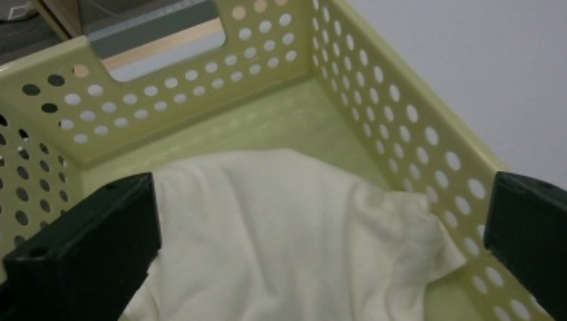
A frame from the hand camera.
Question: Determine the distance from the point at 107,87 to the crumpled white cloth at 292,244.
Answer: The direct distance between the point at 107,87 and the crumpled white cloth at 292,244 works out to 15.8 cm.

Question: Say the depth of the crumpled white cloth at 292,244.
Answer: The distance between the camera and the crumpled white cloth at 292,244 comes out to 18.4 cm.

Question: Give me the direct distance from the point at 113,209 to the point at 422,212.
Answer: The point at 113,209 and the point at 422,212 sit about 15.1 cm from each other.

Question: Order the point at 257,54 and the point at 360,241 by distance to the camera: which is closest?
Answer: Comparing how far the point at 257,54 and the point at 360,241 are from the camera, the nearer is the point at 360,241.

Question: Camera-to-point at 113,209 range?
Answer: In this image, the depth of the point at 113,209 is roughly 7.2 cm.

Question: Give me the range from the camera to the point at 422,212.
Answer: Looking through the camera, the point at 422,212 is about 17.4 cm away.

Question: Order the point at 260,298 and the point at 107,87 by distance to the camera: which is closest?
Answer: Depth-wise, of the point at 260,298 and the point at 107,87, the nearer is the point at 260,298.

